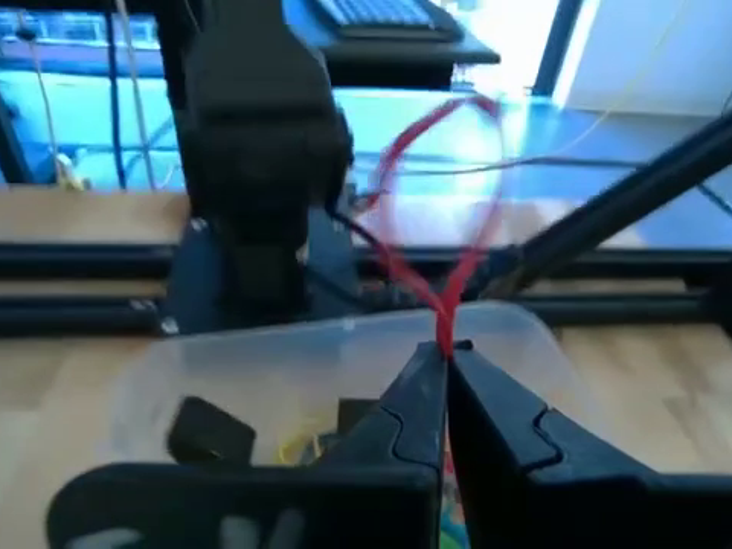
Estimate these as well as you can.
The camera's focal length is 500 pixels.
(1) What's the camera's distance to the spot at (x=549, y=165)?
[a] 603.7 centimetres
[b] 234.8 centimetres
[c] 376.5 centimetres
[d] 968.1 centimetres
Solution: b
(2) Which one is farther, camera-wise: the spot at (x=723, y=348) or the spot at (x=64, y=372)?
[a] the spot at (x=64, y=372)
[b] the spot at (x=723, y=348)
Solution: b
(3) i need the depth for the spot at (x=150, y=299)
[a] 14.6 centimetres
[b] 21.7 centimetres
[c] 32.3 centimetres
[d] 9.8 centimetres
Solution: c
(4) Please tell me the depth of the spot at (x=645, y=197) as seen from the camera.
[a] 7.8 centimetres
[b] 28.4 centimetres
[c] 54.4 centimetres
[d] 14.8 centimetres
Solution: b
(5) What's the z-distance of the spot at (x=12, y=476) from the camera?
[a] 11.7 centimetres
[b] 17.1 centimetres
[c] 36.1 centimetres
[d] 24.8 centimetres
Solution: d
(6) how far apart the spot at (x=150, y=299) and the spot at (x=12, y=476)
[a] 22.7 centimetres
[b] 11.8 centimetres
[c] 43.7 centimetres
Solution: b
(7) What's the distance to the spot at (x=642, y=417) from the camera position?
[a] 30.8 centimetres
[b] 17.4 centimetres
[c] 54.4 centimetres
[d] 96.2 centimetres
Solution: a
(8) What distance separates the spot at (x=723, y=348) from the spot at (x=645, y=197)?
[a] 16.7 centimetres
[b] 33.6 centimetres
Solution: a
